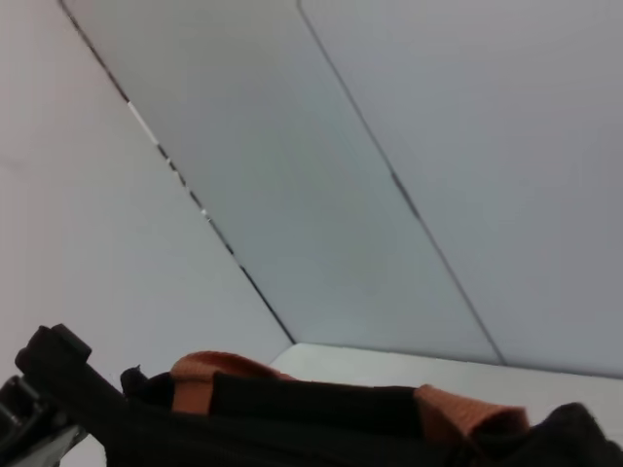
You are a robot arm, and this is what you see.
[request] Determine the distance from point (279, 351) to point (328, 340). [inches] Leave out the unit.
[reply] 4.6
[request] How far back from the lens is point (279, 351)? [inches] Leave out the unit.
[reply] 35.2
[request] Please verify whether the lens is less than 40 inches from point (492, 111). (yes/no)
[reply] Yes
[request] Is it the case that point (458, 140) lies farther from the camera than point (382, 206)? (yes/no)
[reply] No
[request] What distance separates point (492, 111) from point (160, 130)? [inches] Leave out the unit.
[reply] 20.2
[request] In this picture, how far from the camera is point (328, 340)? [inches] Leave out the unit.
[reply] 31.8
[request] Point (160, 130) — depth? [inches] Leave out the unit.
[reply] 31.3
